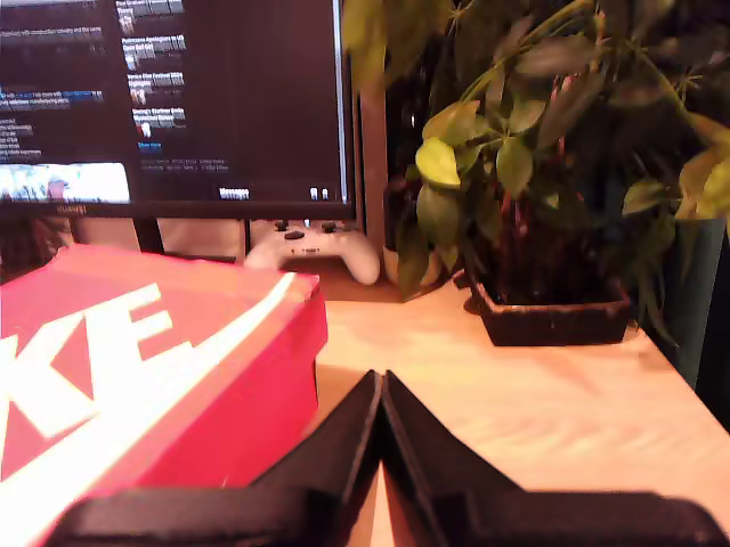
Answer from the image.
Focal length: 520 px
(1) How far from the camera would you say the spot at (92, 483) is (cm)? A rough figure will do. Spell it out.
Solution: twenty-one centimetres
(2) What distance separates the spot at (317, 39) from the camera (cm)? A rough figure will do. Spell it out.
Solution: forty-two centimetres
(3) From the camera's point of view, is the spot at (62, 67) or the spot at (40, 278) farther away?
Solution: the spot at (62, 67)
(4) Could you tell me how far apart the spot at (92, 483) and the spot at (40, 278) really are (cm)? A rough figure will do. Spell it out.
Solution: twenty-three centimetres
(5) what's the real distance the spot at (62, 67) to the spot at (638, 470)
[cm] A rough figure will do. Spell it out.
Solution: fifty-seven centimetres
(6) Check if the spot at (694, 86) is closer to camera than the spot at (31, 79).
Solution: yes
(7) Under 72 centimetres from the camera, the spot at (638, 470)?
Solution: yes
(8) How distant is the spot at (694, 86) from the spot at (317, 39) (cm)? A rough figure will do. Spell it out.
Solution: twenty-nine centimetres
